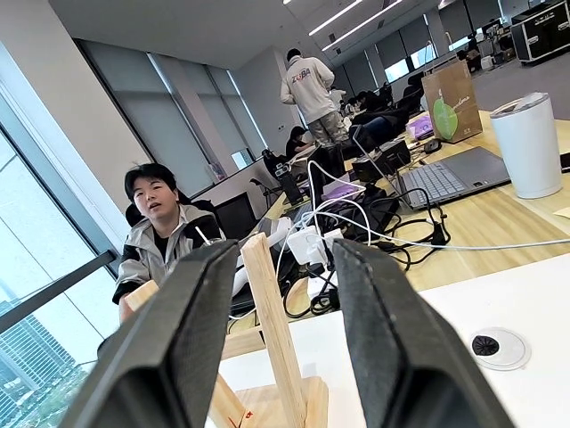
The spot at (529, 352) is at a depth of 27.9 centimeters.
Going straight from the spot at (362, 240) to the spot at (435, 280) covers 21.4 centimeters.
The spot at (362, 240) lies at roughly 64.3 centimeters from the camera.
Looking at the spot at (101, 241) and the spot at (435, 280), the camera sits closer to the spot at (435, 280).
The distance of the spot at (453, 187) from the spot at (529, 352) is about 50.1 centimeters.
